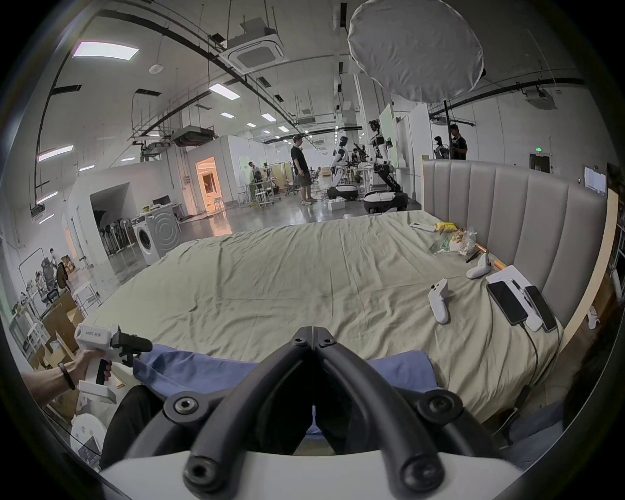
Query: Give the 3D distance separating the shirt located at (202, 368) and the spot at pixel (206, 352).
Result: Approx. 0.05 metres.
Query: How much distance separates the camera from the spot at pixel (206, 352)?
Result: Approx. 0.35 metres.
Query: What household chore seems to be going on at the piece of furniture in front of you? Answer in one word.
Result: Bedmaking
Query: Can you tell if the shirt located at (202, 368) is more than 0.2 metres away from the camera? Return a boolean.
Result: True
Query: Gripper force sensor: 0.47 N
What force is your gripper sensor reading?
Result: My gripper force sensor is reading 0.47 N.
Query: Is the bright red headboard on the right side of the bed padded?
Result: The headboard does look padded, but it's grey rather than bright red.
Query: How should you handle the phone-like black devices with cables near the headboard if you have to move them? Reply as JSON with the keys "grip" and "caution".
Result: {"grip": "hold gently by the edges", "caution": "avoid pulling on the attached cables or pressing on the screens"}
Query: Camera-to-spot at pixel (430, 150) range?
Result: Approx. 2.07 metres.
